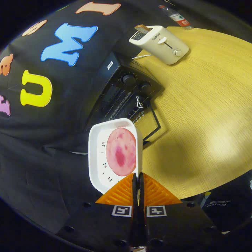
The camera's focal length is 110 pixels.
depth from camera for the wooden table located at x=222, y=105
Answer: About 19.8 centimetres
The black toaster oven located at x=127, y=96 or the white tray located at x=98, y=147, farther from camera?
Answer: The black toaster oven
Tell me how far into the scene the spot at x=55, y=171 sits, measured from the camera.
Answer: About 77.9 centimetres
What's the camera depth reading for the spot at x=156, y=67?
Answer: About 44.1 centimetres
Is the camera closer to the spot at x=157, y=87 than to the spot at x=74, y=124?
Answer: Yes
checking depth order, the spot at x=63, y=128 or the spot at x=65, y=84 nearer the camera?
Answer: The spot at x=65, y=84
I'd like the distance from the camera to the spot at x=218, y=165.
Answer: About 18.0 centimetres
